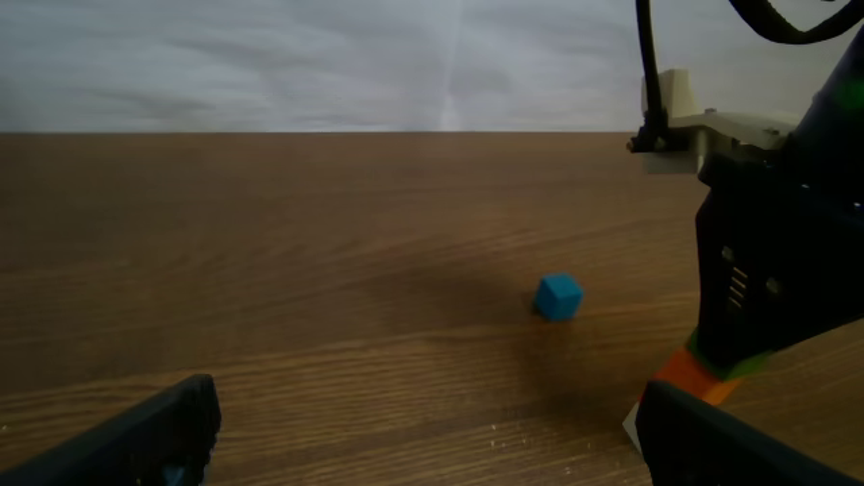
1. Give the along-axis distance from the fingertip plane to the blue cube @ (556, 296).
Approx. 23.3 centimetres.
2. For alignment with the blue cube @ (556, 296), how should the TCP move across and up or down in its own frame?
It's 9.4 centimetres right and 12.2 centimetres down.
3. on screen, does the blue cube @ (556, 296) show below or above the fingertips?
In the image, the blue cube @ (556, 296) is above the fingertips.
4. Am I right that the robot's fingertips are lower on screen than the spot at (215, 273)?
Yes.
